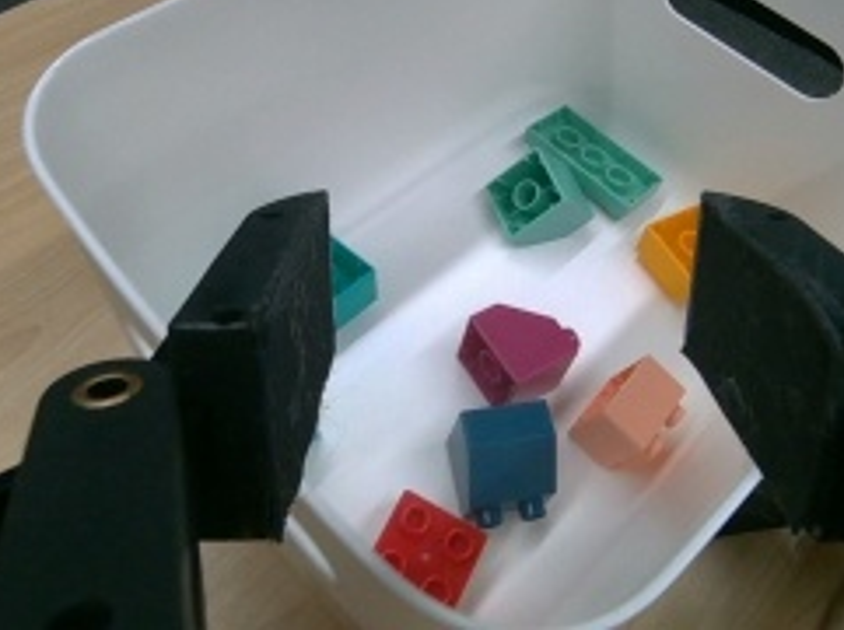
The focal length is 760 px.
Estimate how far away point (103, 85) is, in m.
0.197
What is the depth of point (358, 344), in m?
0.306
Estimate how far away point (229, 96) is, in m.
0.239
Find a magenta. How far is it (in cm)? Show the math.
Pixel: (513, 351)
Edge pixels: (465, 344), (570, 370)
Apparent size = sqrt((570 - 465)^2 + (370 - 344)^2) = 108 px
True size ≈ 4.1 cm
Depth = focal length * true size / apparent size = 760 * 4.1 / 108 = 28.9 cm
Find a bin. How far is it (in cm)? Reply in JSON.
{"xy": [222, 36], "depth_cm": 22.2}
